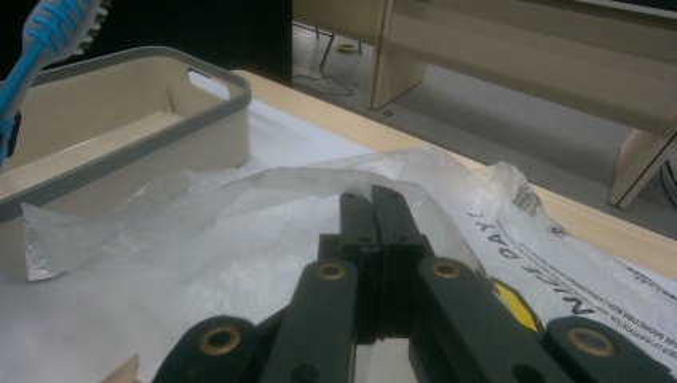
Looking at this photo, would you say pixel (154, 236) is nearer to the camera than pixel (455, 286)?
no
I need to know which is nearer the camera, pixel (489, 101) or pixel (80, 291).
pixel (80, 291)
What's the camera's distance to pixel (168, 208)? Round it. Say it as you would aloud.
twenty-nine centimetres
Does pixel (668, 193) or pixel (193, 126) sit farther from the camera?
pixel (668, 193)
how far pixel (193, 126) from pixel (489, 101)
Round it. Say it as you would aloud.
two hundred thirteen centimetres
